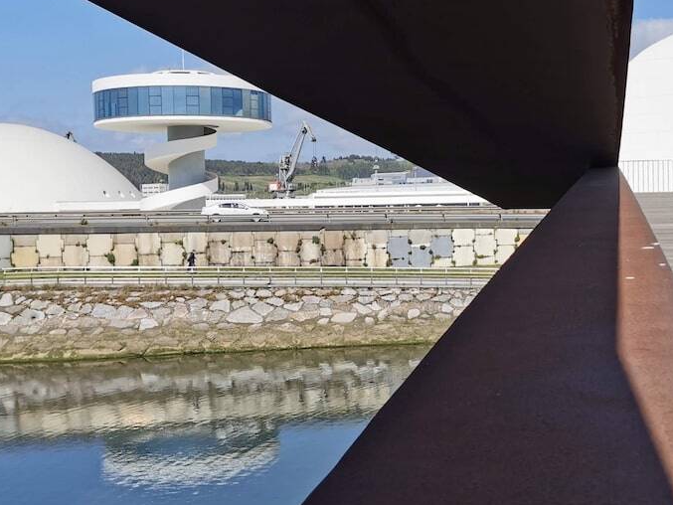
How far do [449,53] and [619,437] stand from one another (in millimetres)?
3304

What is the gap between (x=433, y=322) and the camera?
29291 mm

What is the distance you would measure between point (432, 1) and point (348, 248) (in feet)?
105

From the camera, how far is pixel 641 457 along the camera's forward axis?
1085 mm

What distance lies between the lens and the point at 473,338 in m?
1.77

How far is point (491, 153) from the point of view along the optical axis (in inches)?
326

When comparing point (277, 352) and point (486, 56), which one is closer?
point (486, 56)

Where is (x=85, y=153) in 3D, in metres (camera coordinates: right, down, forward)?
(-20.69, -8.27, 74.79)

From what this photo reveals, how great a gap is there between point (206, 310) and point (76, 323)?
14.7 feet

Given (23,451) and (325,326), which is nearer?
(23,451)

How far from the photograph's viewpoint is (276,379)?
27.6m

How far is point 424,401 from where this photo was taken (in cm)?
137

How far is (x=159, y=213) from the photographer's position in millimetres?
46752

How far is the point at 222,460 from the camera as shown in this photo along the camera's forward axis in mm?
21911

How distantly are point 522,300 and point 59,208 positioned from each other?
64185mm

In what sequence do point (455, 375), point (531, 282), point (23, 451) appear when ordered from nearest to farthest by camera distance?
point (455, 375)
point (531, 282)
point (23, 451)

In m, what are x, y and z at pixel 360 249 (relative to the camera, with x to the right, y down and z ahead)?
(0.97, -0.15, 35.09)

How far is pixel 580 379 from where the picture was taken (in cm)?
141

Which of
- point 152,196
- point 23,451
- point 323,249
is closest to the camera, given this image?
point 23,451

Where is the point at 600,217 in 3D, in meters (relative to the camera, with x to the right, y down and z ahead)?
(1.26, -0.17, 4.08)

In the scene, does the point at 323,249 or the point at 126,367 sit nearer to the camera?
the point at 126,367

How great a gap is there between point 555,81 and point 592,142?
3.11 metres

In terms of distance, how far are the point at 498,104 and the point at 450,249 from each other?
28566mm
